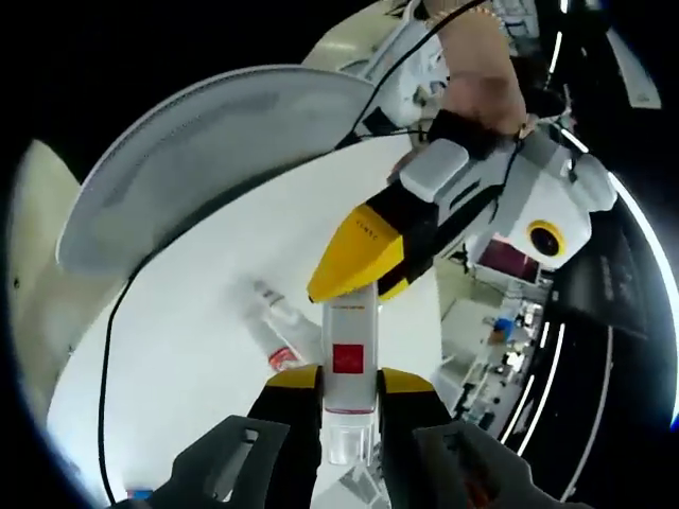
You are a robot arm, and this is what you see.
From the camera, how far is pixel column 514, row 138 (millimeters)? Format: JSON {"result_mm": 85}
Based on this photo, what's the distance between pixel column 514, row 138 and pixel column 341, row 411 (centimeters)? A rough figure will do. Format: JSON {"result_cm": 17}
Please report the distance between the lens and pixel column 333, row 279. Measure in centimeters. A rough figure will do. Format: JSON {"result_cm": 10}
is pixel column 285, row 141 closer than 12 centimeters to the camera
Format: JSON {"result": false}
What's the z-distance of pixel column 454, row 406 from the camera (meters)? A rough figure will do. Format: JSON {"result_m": 1.43}
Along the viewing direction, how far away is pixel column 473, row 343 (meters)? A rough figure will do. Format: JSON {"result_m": 2.35}
